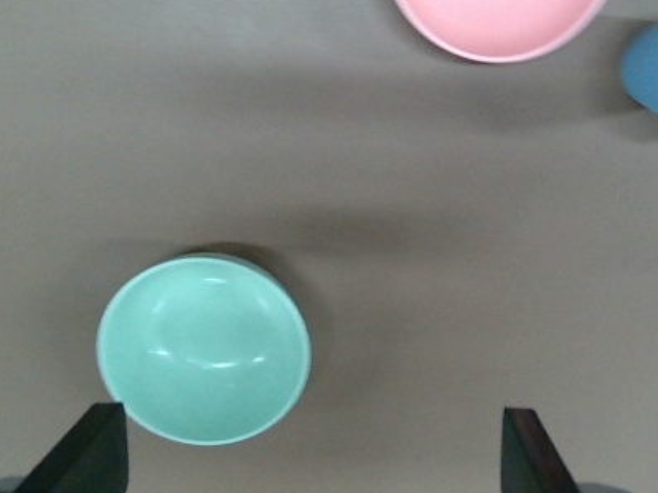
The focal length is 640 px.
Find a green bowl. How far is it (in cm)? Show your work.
Position in the image: (202, 338)
Opposite edges: (98, 349), (309, 349)
Span in pixels = 309 − 98 = 211 px
Physical span ≈ 13.7 cm
Distance = focal length × physical span ÷ span in pixels = 640 × 13.7 ÷ 211 = 41.6 cm
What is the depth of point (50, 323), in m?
0.46
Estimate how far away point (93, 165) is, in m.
0.43
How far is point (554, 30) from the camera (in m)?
0.38
